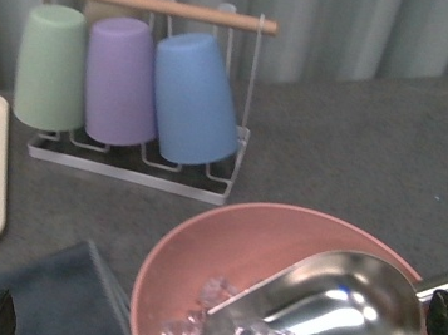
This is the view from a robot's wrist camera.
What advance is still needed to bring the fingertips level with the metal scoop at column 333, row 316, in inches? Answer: About 6.9 inches
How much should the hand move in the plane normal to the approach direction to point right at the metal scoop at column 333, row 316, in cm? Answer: Right: 10.2 centimetres, then down: 17.5 centimetres
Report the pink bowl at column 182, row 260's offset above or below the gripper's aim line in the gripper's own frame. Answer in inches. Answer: Down: 6.4 inches
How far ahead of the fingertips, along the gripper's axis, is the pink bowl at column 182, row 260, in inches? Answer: About 8.7 inches
